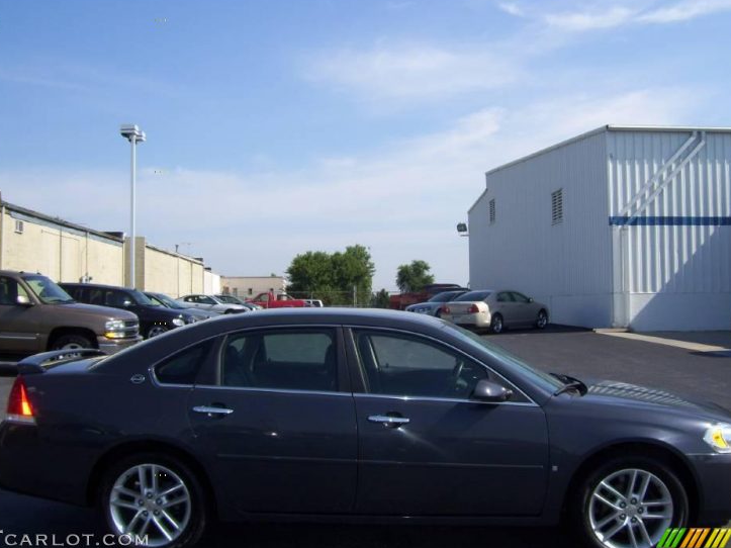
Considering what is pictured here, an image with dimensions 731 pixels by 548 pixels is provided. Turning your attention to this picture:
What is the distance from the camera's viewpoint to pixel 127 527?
4.77 meters

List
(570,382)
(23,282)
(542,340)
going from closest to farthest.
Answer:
(570,382) < (23,282) < (542,340)

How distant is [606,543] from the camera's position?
15.4 ft

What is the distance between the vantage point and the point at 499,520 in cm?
469

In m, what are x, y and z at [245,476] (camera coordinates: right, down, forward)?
(-0.73, 1.23, 4.69)

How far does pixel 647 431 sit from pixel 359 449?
174cm

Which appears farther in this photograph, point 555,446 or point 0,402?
point 0,402

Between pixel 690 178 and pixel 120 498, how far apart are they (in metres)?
24.1

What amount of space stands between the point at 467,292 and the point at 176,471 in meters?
21.4

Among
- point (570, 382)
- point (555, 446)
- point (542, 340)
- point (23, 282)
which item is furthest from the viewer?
point (542, 340)

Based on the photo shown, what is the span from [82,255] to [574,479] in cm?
3289

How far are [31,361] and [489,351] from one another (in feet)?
10.2

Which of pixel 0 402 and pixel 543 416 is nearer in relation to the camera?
pixel 543 416

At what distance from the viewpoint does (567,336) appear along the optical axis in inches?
900

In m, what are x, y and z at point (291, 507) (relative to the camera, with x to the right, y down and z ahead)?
(-0.45, 1.42, 4.71)

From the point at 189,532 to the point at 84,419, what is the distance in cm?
96

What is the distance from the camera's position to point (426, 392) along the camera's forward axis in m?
4.86

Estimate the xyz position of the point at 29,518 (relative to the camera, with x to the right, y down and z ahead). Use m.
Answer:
(-2.40, 1.74, 5.52)

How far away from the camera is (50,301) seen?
13.4m

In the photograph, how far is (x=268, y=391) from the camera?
4855 millimetres

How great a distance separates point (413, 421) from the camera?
15.4ft

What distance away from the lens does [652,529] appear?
474 cm

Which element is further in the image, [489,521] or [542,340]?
[542,340]
